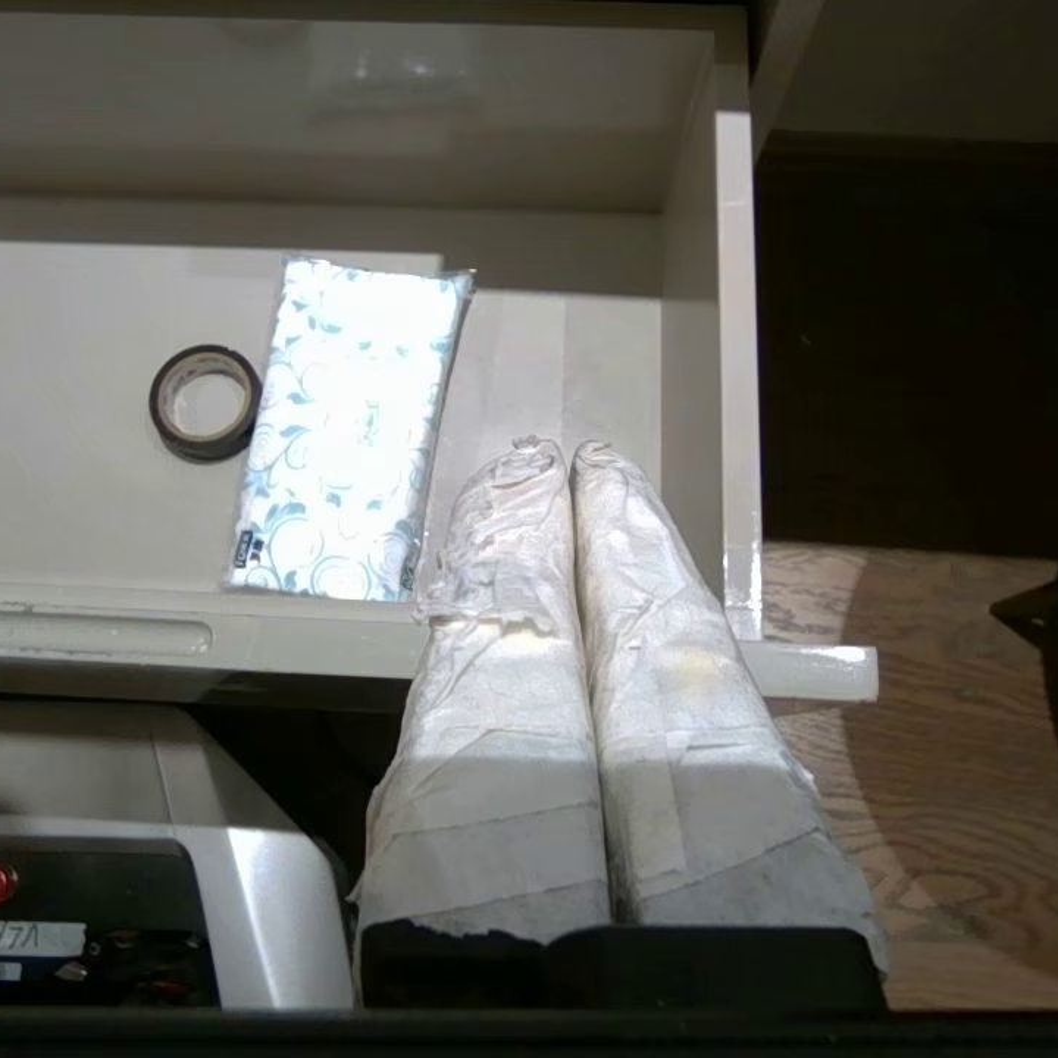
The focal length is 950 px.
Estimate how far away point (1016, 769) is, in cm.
86.2
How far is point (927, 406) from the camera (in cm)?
95.2
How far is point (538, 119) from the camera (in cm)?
49.8
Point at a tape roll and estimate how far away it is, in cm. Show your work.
Position in the image: (202, 362)
Edges: (190, 460), (217, 346)
Apparent span = √((217 - 190)² + (460 - 346)²) = 117 px
True span ≈ 7.0 cm
Depth = focal length × true span / apparent span = 950 × 7.0 / 117 = 56.8 cm
